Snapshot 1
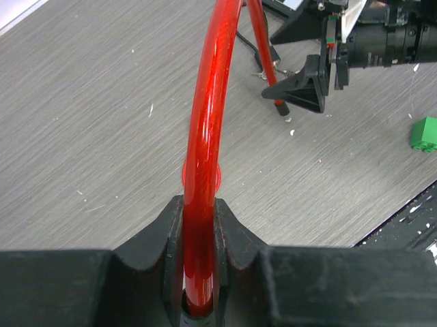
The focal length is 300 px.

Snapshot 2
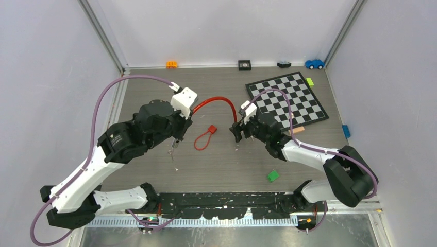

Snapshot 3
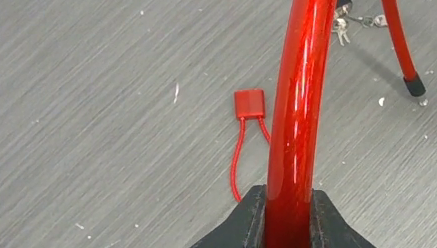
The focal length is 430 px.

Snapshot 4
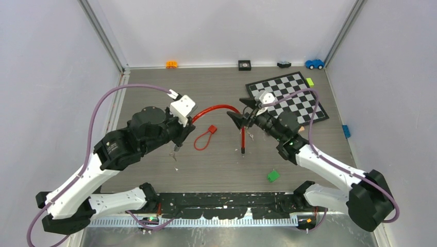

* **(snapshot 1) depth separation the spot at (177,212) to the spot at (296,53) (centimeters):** 39.8
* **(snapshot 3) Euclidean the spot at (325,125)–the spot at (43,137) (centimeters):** 34.0
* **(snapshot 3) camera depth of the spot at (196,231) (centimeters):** 48.2
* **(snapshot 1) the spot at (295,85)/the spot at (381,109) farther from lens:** spot at (381,109)
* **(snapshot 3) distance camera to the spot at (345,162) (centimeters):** 46.1
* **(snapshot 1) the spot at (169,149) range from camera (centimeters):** 49.5
